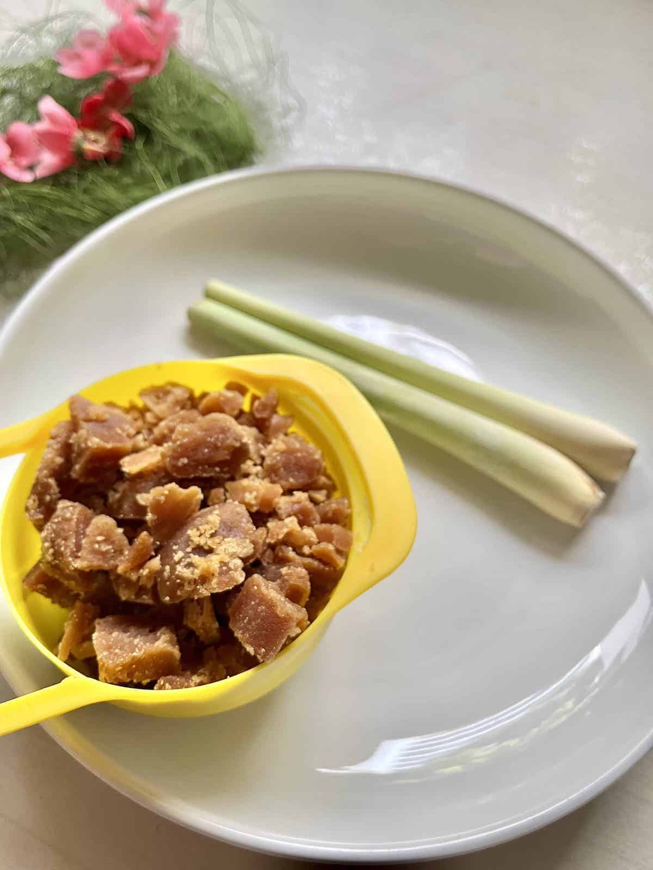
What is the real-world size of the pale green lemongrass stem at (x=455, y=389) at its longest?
12.7 centimeters
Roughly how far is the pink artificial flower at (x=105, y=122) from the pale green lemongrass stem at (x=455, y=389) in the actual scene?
14.4 centimeters
